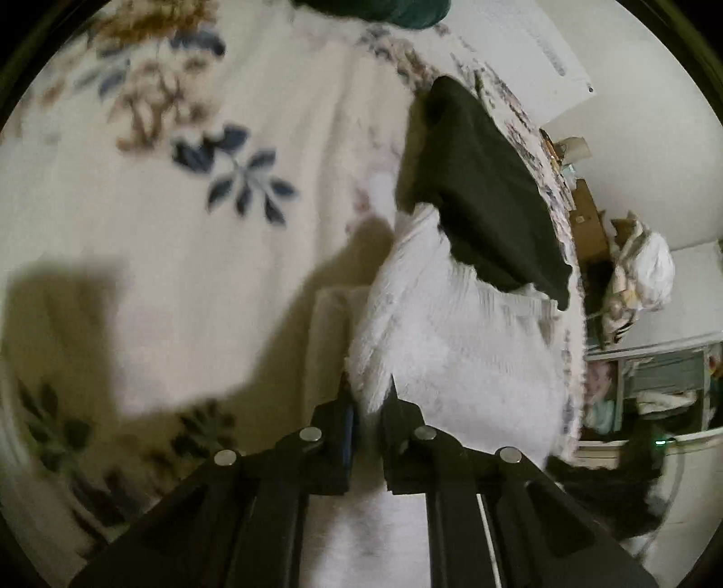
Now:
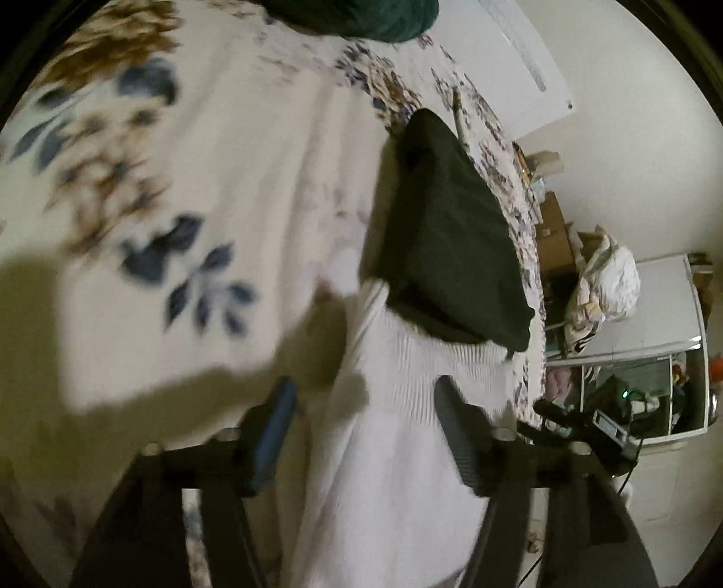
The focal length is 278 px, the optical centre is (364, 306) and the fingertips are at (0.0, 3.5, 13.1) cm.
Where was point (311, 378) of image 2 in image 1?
[351, 278]
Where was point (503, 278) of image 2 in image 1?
[533, 230]
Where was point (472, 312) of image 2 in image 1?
[510, 248]
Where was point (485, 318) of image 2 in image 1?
[524, 262]
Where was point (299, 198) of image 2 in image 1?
[335, 127]
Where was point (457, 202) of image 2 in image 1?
[484, 149]
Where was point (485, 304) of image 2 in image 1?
[522, 248]
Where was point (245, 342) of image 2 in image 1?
[285, 229]
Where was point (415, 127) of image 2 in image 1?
[437, 90]
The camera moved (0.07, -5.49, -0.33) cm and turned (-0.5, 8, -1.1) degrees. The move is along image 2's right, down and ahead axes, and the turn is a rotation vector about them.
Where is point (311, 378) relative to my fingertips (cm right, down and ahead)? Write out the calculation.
In image 1: (351, 278)
Lens distortion: small
Corrected for the turn = (351, 278) rotated by (0.5, -8, 1.1) degrees = (312, 274)
Shift in y = 274 − 378 = -104 px
Pixels from centre = 274 − 306 = -32 px
Depth = (focal length × move down − pixels from centre × move ahead) ÷ shift = (278 × (-5.49) − (-32) × (-0.33)) ÷ (-104) = (-1526.22 − 10.56) ÷ (-104) = -1536.78 ÷ (-104) = 14.8 cm
Right of the camera = (x − centre x) × depth ÷ focal length = (311 − 364) × 14.8 ÷ 278 = -2.8 cm
Down from the camera = (y − centre y) × depth ÷ focal length = (378 − 306) × 14.8 ÷ 278 = 3.8 cm
Offset = (right, down, depth) − fingertips = (-2.8, 3.8, 14.8) − (0.0, 3.5, 13.1) = (-2.8, 0.3, 1.7) cm
Between the fingers? no
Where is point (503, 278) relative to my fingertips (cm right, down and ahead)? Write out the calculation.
In image 1: (533, 230)
Lens distortion: too large to triangulate
Depth by eye ≈ 29.4 cm
Right of the camera ≈ 16.2 cm
Down from the camera ≈ -3.3 cm
Offset = (right, down, depth) − fingertips = (16.2, -3.3, 29.4) − (0.0, 3.5, 13.1) = (16.2, -6.8, 16.3) cm
Between the fingers? no
